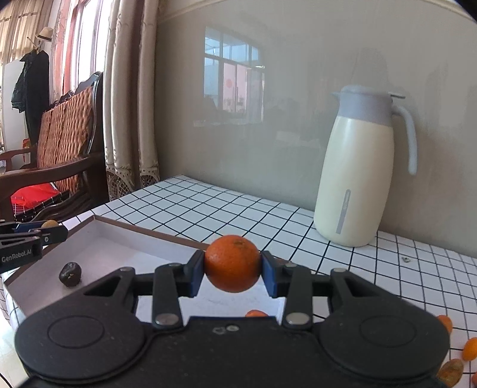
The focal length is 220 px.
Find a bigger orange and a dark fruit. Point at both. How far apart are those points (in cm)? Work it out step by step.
Bigger orange: at (232, 259), depth: about 12.7 cm
Dark fruit: at (70, 275), depth: about 22.9 cm
Difference in the image plane: about 22.8 cm
Depth difference = 22.9 - 12.7 = 10.2 cm
Total distance = sqrt(difference in the image plane^2 + depth difference^2) = sqrt(22.8^2 + 10.2^2) = 25.0 cm
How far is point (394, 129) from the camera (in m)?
0.339
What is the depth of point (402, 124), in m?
0.327
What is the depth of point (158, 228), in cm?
40.4
